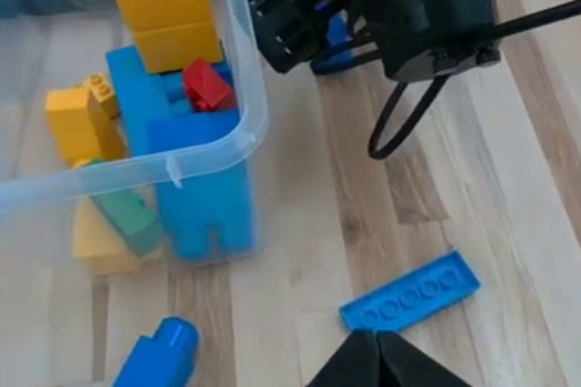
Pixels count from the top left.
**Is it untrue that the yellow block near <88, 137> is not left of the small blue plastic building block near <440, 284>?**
yes

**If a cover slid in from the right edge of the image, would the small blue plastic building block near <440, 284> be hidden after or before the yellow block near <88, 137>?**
before

